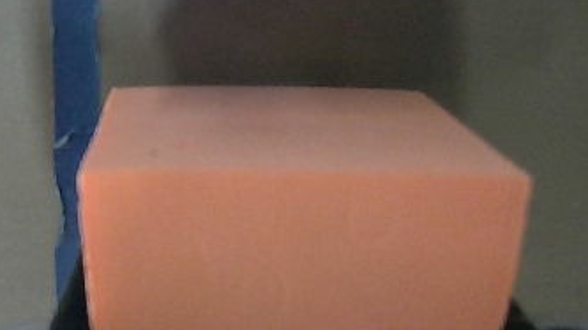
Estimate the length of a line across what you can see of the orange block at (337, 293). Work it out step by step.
True size ≈ 5.8 cm
Edge pixels: (89, 293), (509, 293)
Size in pixels = 509 − 89 = 420 px
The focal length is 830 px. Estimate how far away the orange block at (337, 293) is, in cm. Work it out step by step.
Distance from the camera = focal length × true size ÷ size in pixels = 830 × 5.8 ÷ 420 = 11.5 cm
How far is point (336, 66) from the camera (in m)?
0.176
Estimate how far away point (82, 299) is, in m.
0.127
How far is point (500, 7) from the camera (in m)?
0.173
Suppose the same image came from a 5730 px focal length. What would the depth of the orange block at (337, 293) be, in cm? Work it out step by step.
Distance from the camera = focal length × true size ÷ size in pixels = 5730 × 5.8 ÷ 420 = 79.1 cm
